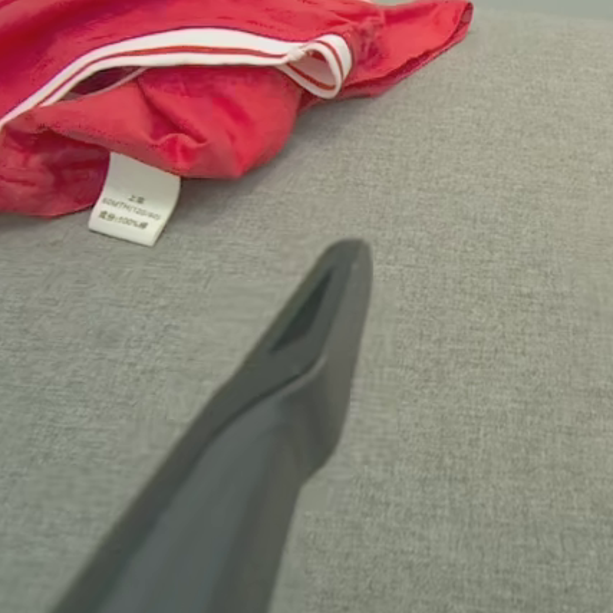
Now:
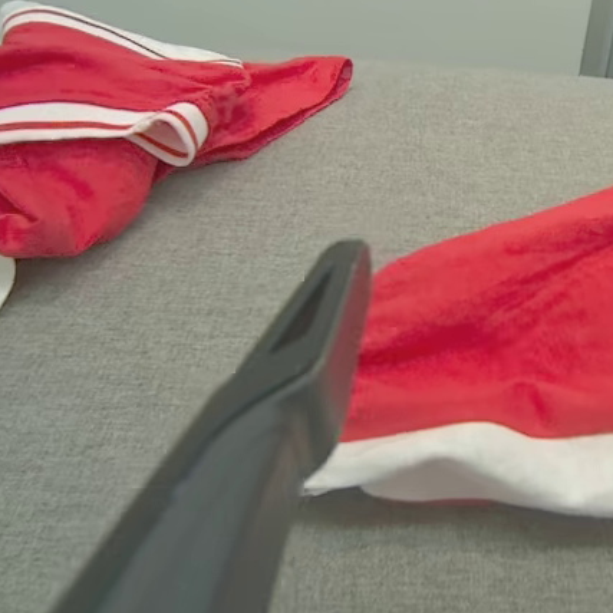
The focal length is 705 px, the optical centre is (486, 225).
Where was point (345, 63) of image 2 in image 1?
[466, 7]
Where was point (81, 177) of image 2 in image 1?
[237, 103]
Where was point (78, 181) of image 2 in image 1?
[235, 107]
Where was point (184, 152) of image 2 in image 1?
[330, 85]
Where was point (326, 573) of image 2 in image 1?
[498, 492]
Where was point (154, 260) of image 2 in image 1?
[302, 188]
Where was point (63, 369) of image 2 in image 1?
[229, 286]
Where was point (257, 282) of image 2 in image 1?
[404, 213]
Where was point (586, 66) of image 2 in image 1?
out of view
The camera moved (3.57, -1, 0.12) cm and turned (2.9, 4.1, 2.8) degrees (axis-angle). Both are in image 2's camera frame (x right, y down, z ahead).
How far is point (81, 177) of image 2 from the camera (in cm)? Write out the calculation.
Match in image 1: (237, 103)
Lens distortion: small
Without the rotation = (237, 103) rotated by (-2.9, -4.1, -2.8) degrees = (176, 150)
Parallax in x = 176 − 81 = 95 px
Pixels from centre = 176 − 486 = -310 px
Depth = (focal length × move right − pixels from centre × move ahead) ÷ parallax = (705 × 3.57 − (-310) × 0.12) ÷ 95 = (2516.85 − (-37.2)) ÷ 95 = 2554.05 ÷ 95 = 26.9 cm
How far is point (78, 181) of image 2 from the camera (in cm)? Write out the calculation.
Match in image 1: (235, 107)
Lens distortion: small
Without the rotation = (235, 107) rotated by (-2.9, -4.1, -2.8) degrees = (174, 154)
Parallax in x = 174 − 78 = 96 px
Pixels from centre = 174 − 486 = -312 px
Depth = (focal length × move right − pixels from centre × move ahead) ÷ parallax = (705 × 3.57 − (-312) × 0.12) ÷ 96 = (2516.85 − (-37.44)) ÷ 96 = 2554.29 ÷ 96 = 26.6 cm
